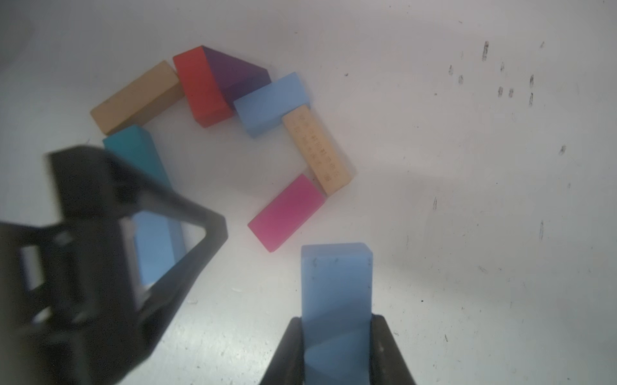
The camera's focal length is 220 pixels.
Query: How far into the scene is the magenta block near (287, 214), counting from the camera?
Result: About 6.6 in.
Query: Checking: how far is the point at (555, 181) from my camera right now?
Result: About 7.4 in.
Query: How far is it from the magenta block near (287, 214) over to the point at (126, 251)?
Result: About 4.2 in.
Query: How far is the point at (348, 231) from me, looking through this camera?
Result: About 7.2 in.
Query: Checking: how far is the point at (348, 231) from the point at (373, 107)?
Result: About 4.3 in.
